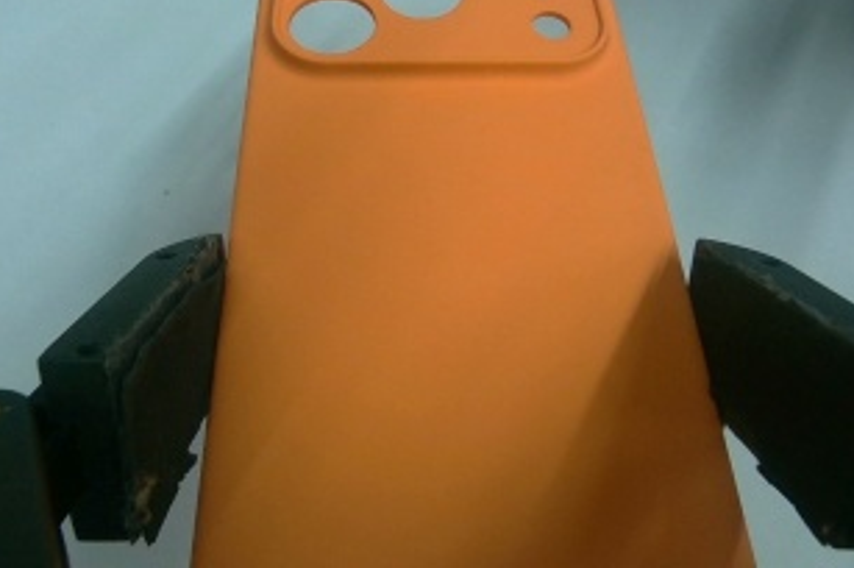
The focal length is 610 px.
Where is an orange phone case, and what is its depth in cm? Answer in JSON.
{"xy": [463, 421], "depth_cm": 7.7}
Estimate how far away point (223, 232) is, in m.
0.166
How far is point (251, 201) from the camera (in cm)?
9.1
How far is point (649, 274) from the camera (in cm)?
8.8
